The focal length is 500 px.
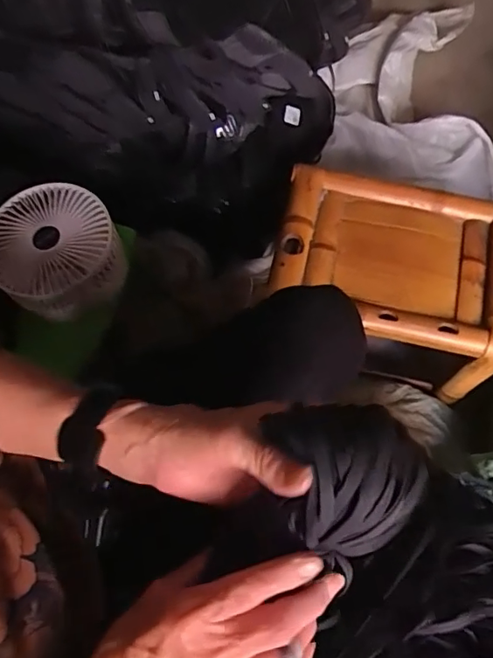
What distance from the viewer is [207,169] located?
0.870 meters

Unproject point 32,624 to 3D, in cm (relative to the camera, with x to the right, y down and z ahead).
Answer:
(-14.6, 20.2, 32.6)

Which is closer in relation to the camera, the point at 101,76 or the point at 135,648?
the point at 135,648

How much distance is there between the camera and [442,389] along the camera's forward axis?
2.666 feet

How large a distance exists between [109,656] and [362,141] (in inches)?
42.69

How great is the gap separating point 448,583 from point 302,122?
0.759m

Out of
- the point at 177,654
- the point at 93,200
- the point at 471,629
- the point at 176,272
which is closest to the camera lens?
the point at 177,654

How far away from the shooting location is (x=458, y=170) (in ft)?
3.669

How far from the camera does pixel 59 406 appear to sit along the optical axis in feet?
1.106

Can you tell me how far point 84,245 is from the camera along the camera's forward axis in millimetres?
612

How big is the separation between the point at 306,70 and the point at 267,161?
15.3 centimetres

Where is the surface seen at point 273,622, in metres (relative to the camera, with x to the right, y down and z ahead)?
(0.015, 0.161, 0.265)

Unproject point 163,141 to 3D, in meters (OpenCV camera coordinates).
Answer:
(-0.133, -0.299, 0.815)

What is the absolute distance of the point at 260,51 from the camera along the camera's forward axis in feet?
2.429

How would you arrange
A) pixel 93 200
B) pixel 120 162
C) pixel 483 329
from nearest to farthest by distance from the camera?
pixel 93 200 < pixel 483 329 < pixel 120 162

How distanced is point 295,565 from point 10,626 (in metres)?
0.196

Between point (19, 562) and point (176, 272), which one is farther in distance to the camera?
point (176, 272)

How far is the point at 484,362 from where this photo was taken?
2.332 feet

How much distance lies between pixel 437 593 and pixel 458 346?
35.8cm

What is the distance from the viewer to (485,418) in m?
0.768

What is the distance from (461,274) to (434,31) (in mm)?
836

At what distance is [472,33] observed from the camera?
4.381 ft
